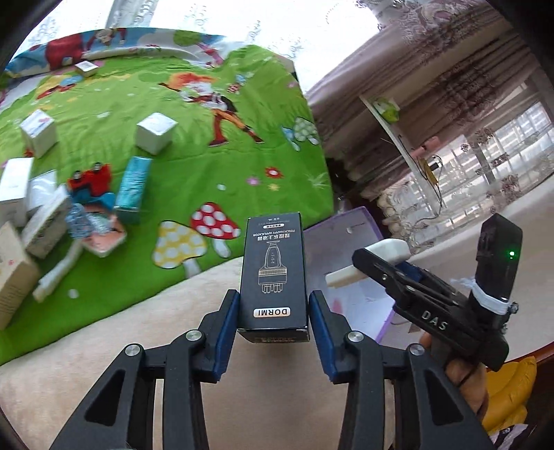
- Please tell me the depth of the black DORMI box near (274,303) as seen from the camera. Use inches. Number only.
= 4.4
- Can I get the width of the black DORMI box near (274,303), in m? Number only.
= 0.037
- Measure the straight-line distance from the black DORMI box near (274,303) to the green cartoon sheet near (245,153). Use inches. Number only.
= 11.2
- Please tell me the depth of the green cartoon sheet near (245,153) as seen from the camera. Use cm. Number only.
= 33.0
